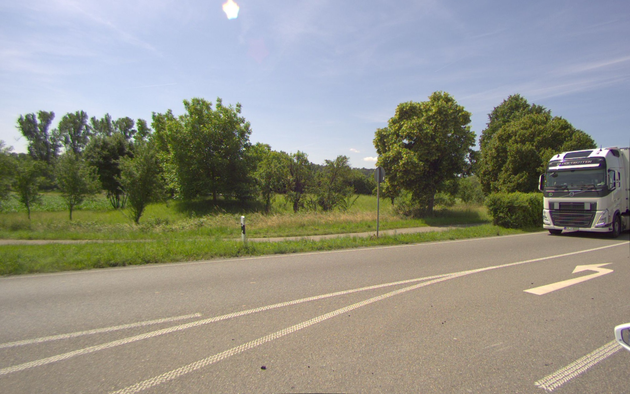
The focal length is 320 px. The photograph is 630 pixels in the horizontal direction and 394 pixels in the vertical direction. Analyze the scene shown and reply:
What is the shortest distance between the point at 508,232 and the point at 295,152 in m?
15.5

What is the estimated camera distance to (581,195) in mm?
14594

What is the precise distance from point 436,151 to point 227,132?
16.1m

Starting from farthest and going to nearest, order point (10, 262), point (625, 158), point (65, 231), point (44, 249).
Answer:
point (625, 158) → point (65, 231) → point (44, 249) → point (10, 262)

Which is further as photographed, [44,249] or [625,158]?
[625,158]

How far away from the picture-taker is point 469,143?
2439 centimetres

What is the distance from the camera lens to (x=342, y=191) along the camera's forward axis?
93.5 feet

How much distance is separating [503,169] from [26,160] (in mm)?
39424

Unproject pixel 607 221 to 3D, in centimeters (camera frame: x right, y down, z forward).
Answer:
(1267, 91, 1410)

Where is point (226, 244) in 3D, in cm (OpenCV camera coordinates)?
(-255, 122, 907)

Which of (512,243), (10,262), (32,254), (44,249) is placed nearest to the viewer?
(10,262)

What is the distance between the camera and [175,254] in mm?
7905

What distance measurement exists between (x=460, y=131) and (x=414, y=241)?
15730mm

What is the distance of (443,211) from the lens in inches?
917

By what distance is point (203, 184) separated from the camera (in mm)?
25352

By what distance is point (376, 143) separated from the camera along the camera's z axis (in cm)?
2515

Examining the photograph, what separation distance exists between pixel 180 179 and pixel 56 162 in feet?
28.3

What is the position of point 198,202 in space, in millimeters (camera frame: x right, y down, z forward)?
(-9920, 237, 27016)

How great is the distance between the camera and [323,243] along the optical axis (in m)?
10.1

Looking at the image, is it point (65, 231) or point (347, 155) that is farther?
point (347, 155)

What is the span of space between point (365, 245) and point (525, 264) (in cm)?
435

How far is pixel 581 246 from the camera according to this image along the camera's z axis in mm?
10362
